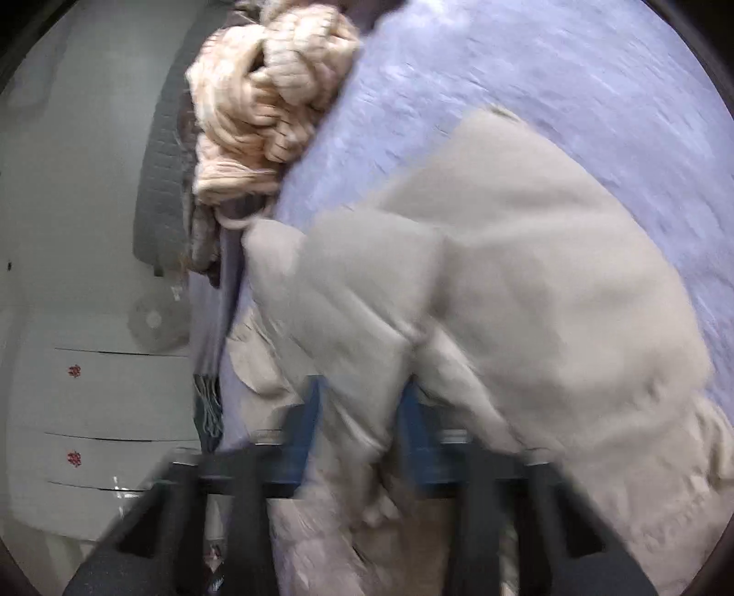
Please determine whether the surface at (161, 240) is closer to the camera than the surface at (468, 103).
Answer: no
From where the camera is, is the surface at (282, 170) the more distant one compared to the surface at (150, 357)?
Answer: no
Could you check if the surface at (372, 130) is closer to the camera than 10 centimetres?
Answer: no
